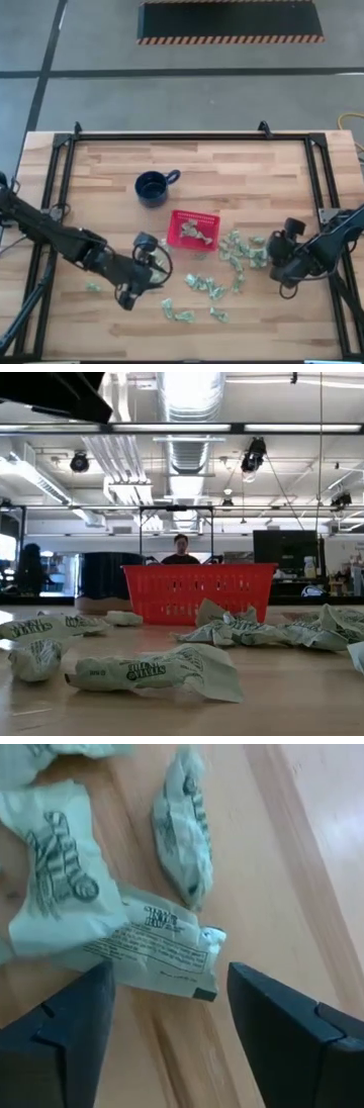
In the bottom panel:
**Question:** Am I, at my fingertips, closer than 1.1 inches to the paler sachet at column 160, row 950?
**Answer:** yes

